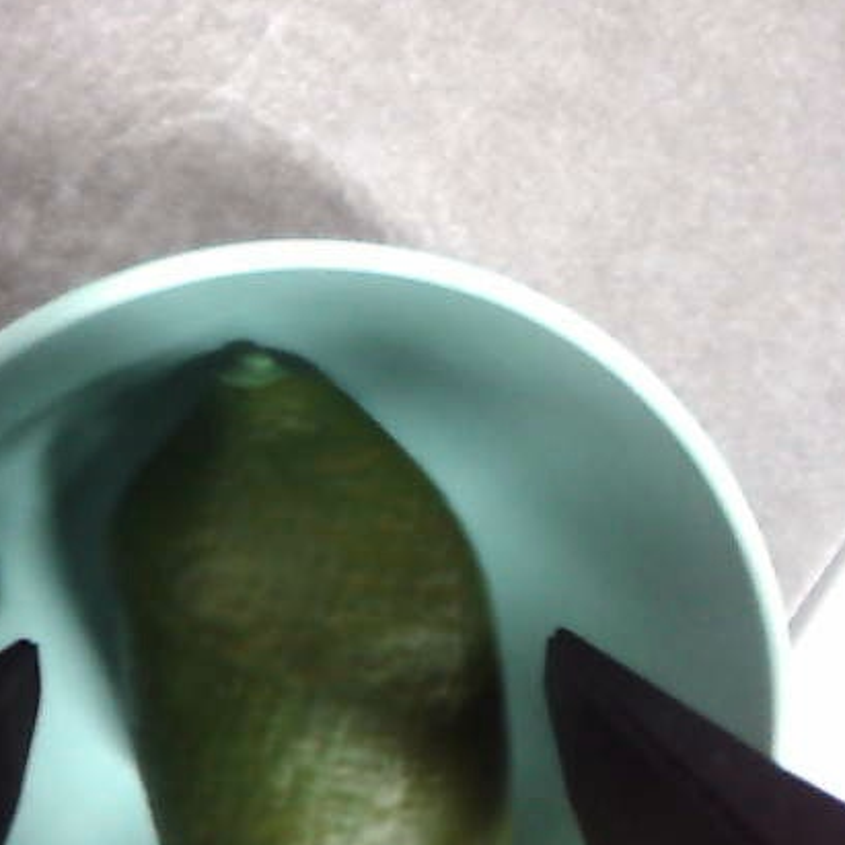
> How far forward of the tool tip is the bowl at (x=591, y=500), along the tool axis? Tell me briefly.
The bowl: 0.016 m.
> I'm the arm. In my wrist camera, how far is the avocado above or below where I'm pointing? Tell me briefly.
Approximately 0.012 m up.
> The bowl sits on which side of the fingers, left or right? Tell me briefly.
Looks like right.
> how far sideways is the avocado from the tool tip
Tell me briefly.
Something like 0.001 m right.
